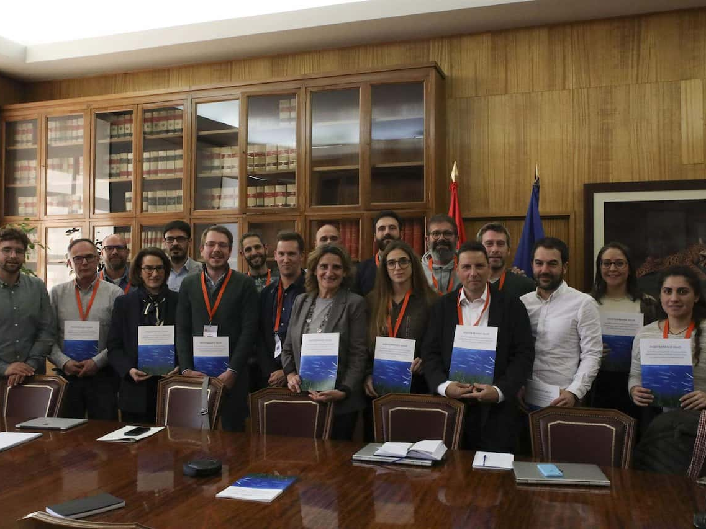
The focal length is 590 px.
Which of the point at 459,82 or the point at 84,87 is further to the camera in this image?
the point at 84,87

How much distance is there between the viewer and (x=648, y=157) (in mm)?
4546

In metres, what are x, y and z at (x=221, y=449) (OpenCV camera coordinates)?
(-0.49, 0.70, 2.24)

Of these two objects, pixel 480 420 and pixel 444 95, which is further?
pixel 444 95

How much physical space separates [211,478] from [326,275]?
1385mm

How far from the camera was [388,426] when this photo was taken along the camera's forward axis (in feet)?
8.53

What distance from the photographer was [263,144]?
206 inches

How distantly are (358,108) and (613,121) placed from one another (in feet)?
6.67

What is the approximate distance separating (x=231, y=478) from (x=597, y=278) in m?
2.23

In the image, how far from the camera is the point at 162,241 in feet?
18.2

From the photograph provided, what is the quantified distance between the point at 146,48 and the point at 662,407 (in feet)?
16.6

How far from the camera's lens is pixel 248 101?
17.3 feet

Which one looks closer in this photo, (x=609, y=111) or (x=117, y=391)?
(x=117, y=391)

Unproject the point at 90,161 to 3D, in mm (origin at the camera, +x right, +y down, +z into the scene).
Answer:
(-2562, -1008, 5830)

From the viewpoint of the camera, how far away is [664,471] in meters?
2.15

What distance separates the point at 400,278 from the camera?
3.07 meters

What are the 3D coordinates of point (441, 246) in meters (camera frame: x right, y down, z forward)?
(0.54, -0.11, 3.59)

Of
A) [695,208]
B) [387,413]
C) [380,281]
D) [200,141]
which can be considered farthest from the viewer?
[200,141]

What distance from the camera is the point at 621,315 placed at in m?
3.00

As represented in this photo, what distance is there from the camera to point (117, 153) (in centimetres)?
579

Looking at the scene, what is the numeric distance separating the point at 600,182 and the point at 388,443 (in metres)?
3.30

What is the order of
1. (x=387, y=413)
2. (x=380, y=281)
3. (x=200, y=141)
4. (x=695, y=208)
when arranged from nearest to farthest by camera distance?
(x=387, y=413)
(x=380, y=281)
(x=695, y=208)
(x=200, y=141)

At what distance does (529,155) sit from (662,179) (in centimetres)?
101
